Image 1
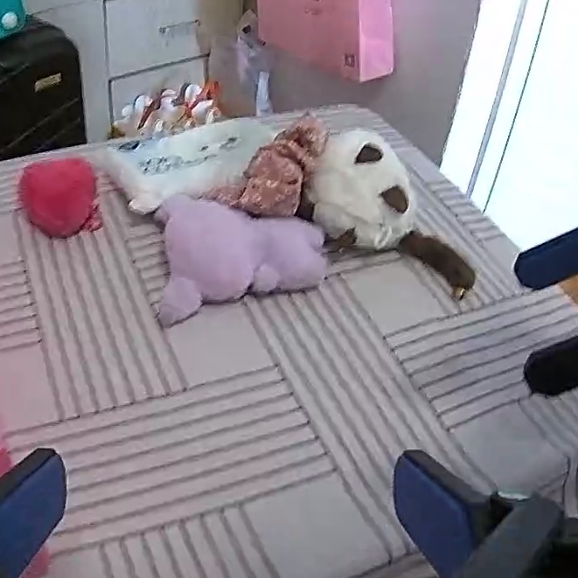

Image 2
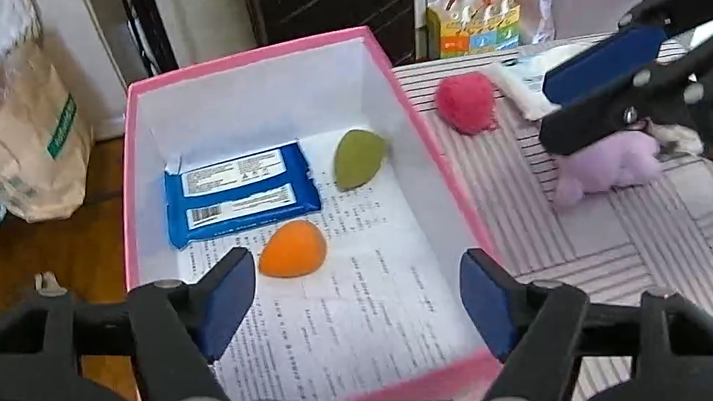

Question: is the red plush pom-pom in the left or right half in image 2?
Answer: Right.

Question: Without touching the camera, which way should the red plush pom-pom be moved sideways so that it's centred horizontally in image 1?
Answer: Right.

